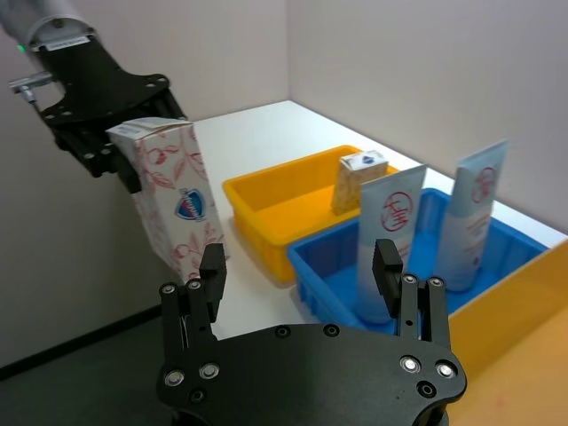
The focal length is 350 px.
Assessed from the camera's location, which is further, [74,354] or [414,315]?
[74,354]

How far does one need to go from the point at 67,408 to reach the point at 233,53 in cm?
105.8

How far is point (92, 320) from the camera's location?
1076 millimetres

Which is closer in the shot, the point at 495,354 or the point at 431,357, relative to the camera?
the point at 431,357

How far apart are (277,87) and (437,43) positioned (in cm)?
52.3

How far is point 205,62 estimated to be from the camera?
2.868ft

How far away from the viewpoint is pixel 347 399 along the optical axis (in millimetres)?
95

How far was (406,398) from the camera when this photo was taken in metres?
0.095

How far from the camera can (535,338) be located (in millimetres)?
336

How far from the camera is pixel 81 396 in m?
0.971

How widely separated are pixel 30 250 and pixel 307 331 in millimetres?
1005

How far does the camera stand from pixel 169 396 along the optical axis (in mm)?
102

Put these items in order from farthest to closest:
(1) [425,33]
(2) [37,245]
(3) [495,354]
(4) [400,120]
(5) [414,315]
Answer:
1. (2) [37,245]
2. (4) [400,120]
3. (1) [425,33]
4. (3) [495,354]
5. (5) [414,315]

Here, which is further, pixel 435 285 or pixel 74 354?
pixel 74 354

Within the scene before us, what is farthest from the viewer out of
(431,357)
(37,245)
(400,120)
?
(37,245)

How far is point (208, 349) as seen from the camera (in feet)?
0.378

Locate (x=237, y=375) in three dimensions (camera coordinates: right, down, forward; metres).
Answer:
(-0.015, 0.050, 0.106)

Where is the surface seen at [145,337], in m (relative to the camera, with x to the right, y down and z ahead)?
(-0.452, 0.408, 1.114)

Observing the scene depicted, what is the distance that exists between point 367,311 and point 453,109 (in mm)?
404

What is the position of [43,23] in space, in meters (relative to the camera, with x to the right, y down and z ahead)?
(-0.181, -0.140, 0.258)

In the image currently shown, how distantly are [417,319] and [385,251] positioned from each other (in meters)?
0.039

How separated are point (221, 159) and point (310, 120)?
268mm

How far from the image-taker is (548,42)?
0.431m
